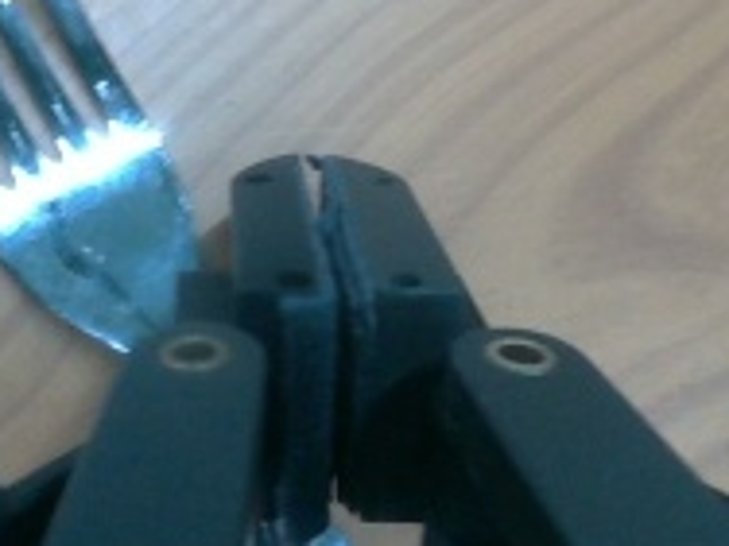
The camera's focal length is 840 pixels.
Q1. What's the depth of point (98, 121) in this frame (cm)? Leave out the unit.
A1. 10.1

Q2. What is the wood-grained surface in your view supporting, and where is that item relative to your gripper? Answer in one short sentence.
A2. A metal fork lies on the wood-grained surface, to the left of the gripper's jaws.

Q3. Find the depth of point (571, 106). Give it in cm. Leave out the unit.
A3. 12.8

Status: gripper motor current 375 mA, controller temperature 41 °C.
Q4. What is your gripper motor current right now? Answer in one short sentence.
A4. My gripper motor current is 375 mA.

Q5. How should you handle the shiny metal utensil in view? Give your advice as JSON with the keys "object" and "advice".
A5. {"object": "fork", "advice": "Open the jaws, grip it firmly across a narrow part such as the handle, and keep the tines pointed away from people."}

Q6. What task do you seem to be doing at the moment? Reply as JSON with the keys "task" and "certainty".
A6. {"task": "possibly picking up or putting down a fork", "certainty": "low"}

